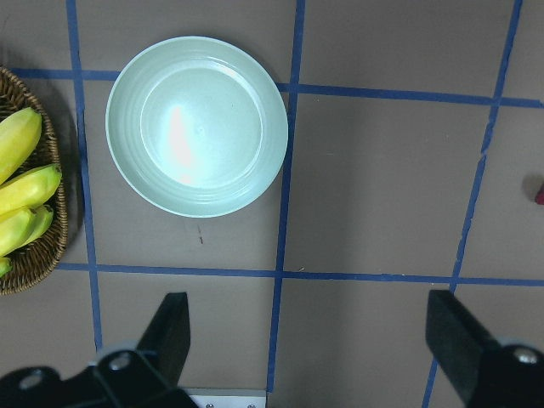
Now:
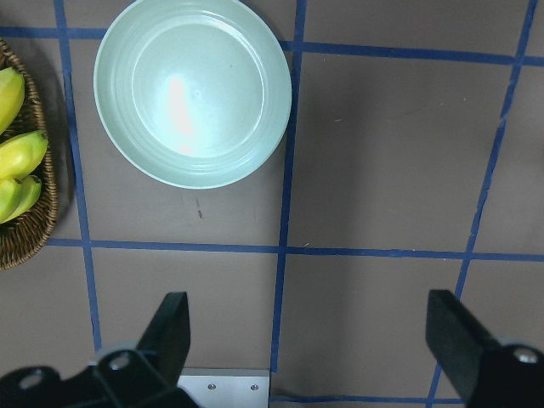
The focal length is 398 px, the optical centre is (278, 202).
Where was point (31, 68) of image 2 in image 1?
[47, 106]
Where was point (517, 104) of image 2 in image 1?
[496, 140]
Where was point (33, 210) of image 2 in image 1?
[44, 236]
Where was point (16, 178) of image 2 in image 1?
[31, 207]
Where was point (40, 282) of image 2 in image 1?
[47, 304]
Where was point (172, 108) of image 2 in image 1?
[177, 143]
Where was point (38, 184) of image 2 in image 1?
[51, 213]
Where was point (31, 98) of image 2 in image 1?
[47, 134]
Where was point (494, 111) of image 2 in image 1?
[475, 147]
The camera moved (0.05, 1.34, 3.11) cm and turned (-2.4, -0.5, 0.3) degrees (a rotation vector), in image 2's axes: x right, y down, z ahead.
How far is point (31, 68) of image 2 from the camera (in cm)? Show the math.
In image 1: (47, 106)
Lens distortion: small
With the camera's turn undone = (47, 106) rotated by (2.4, 0.5, -0.3) degrees = (49, 90)
Shift in y = 90 - 68 = 22 px
Pixels from centre = 90 - 202 = -112 px
Depth = (focal length * move down - pixels from centre * move ahead) / shift = (398 * 1.34 - (-112) * 3.11) / 22 = (533.32 - (-348.32)) / 22 = 881.64 / 22 = 40.1 cm
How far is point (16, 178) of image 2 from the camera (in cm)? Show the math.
In image 1: (31, 207)
Lens distortion: small
With the camera's turn undone = (31, 207) rotated by (2.4, 0.5, -0.3) degrees = (36, 192)
Shift in x = 36 - 16 = 20 px
Pixels from centre = 36 - 278 = -242 px
Depth = (focal length * move right - pixels from centre * move ahead) / shift = (398 * 0.05 - (-242) * 3.11) / 20 = (19.9 - (-752.62)) / 20 = 772.52 / 20 = 38.6 cm
